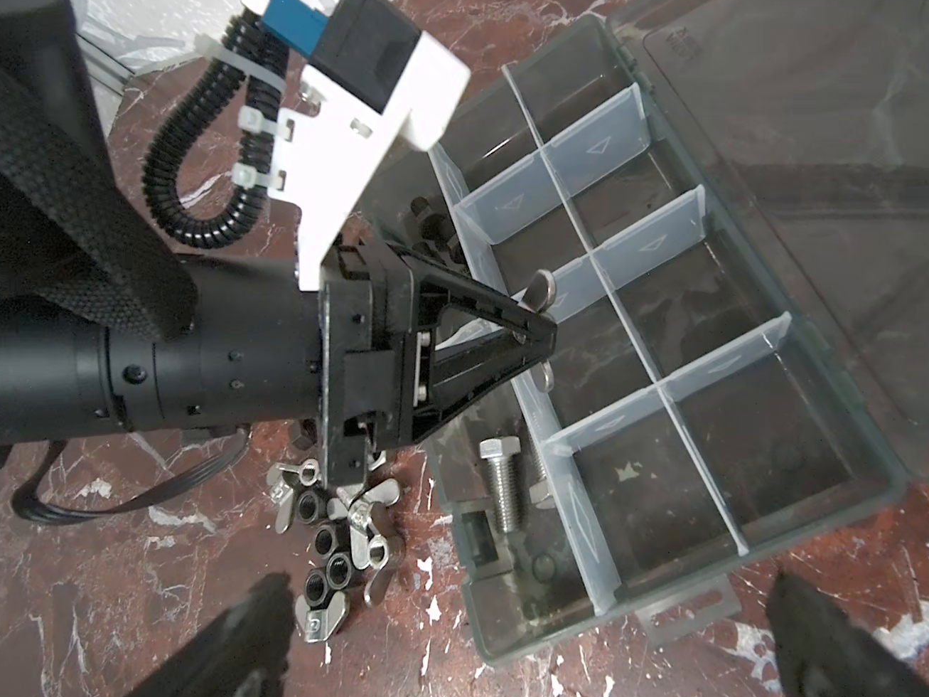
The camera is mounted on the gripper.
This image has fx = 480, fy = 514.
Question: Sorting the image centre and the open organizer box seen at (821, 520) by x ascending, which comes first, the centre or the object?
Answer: The centre.

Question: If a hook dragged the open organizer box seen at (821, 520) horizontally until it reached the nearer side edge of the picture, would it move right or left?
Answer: Right.

